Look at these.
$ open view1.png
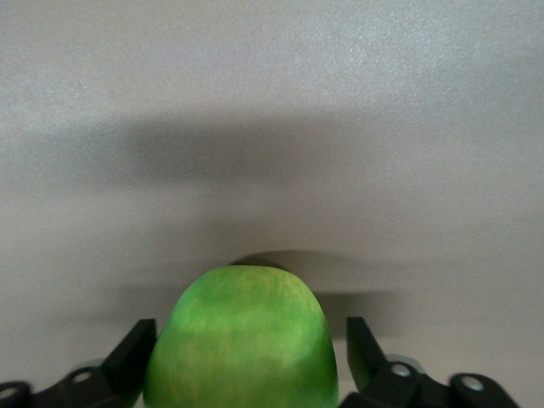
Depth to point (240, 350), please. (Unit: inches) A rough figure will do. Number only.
4
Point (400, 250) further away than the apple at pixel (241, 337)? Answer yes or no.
yes
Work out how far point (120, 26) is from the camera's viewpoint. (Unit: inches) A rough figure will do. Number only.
5
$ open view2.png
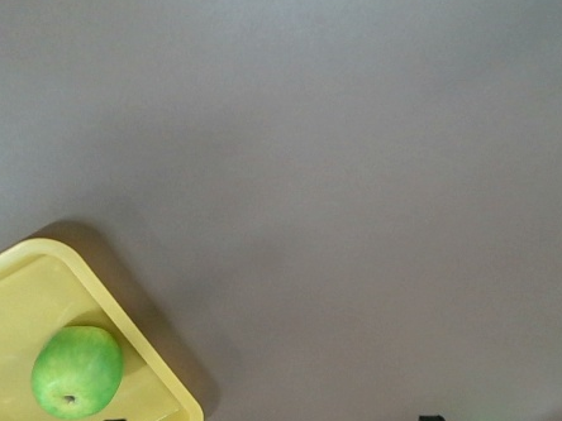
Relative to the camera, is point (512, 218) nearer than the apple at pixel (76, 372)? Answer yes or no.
no
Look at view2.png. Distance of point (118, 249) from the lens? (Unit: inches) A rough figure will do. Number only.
18
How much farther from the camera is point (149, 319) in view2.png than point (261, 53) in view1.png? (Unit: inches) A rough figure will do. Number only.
14
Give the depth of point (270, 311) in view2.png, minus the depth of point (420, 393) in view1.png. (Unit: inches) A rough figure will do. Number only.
16
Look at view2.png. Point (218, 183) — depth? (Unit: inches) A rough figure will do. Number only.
18
